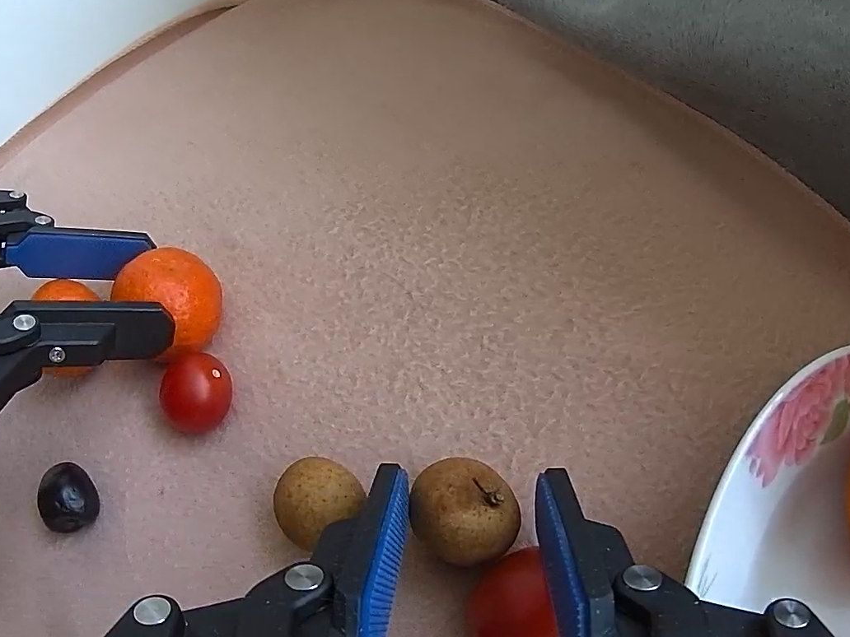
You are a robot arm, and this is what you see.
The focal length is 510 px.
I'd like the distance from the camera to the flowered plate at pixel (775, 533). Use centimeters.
11.8 centimeters.
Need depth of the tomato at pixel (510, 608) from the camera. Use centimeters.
10.5 centimeters.
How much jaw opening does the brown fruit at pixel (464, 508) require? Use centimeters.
2.9 centimeters.
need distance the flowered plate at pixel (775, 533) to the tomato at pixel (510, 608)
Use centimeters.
7.9 centimeters.
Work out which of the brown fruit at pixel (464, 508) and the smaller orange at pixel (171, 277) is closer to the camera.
The brown fruit.
